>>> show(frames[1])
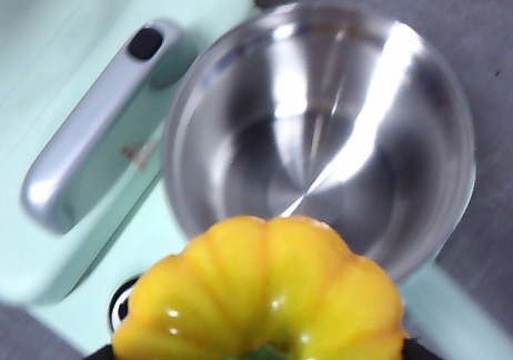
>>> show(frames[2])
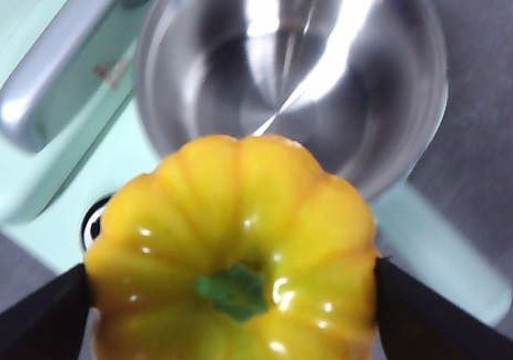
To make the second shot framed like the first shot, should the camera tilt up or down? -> up
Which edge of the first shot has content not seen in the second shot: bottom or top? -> top
